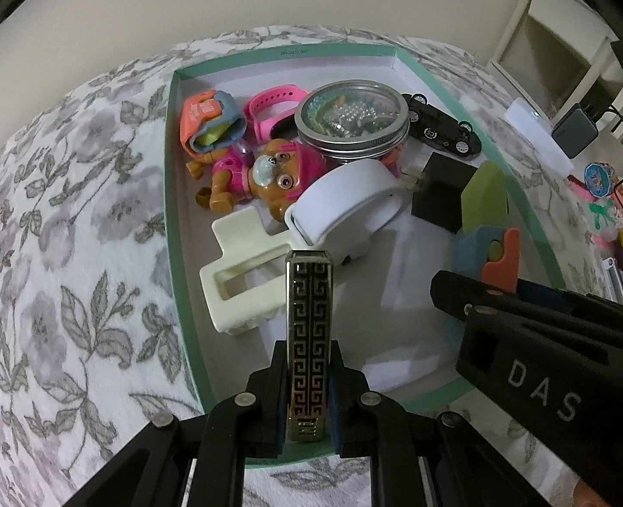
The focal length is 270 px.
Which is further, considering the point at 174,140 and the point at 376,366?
the point at 174,140

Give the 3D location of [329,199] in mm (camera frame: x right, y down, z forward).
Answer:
(7, -22, 106)

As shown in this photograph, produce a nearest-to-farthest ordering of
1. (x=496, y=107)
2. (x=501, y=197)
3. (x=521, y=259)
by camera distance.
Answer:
(x=501, y=197)
(x=521, y=259)
(x=496, y=107)

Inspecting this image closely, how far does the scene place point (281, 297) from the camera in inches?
4.15

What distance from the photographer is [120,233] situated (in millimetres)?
148

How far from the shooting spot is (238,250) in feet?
0.39

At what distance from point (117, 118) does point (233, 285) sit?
0.788 ft

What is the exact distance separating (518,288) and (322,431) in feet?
0.41

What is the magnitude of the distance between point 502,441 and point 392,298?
133mm

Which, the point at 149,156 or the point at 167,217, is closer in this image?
the point at 167,217

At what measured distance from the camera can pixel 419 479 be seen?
4.0 centimetres

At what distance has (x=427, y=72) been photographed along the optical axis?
0.651ft

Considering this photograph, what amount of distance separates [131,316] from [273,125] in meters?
0.15

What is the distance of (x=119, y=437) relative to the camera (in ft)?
0.32

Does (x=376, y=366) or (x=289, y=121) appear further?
(x=289, y=121)

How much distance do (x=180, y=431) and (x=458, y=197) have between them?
0.16m

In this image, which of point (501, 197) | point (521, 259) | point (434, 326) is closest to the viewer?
point (501, 197)

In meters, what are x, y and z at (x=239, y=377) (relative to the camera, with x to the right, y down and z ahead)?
(-0.036, 0.061, 0.119)

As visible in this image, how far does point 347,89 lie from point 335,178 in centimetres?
9.5

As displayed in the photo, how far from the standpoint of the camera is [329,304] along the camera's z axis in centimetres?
9.1

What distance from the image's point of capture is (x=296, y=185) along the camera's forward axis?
0.429 feet

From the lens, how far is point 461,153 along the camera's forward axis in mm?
172

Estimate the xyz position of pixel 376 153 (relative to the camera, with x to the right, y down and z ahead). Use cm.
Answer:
(3.6, -5.5, 13.7)
